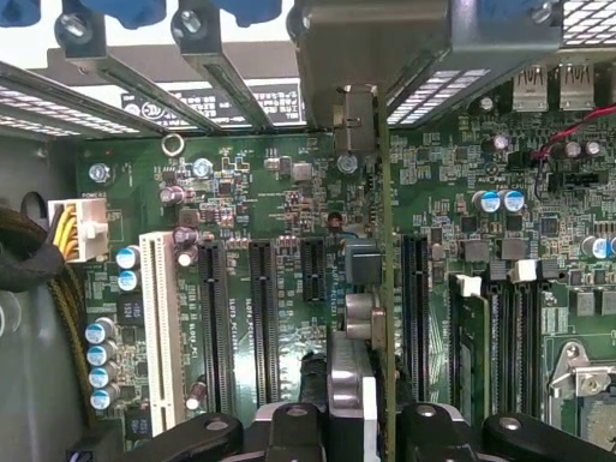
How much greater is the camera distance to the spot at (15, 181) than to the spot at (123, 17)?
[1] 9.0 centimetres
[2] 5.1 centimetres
[1]
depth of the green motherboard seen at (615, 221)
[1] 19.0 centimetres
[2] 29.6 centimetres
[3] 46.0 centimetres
[1]
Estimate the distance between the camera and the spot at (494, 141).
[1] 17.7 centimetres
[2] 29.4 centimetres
[1]
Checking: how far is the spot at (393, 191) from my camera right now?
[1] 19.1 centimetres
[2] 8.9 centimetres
[1]
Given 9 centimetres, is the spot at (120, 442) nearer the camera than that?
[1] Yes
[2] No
[2]
